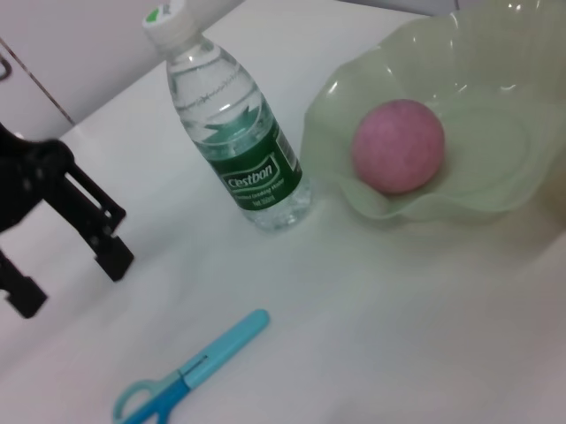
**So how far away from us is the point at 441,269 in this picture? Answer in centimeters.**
The depth is 33.4 cm.

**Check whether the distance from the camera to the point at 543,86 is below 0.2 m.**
No

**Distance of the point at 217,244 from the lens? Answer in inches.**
17.4 in.

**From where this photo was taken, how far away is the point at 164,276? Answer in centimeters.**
About 44.1 cm from the camera.

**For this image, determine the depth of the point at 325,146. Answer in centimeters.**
Maybe 39.9 cm.

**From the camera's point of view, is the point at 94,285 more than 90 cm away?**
No

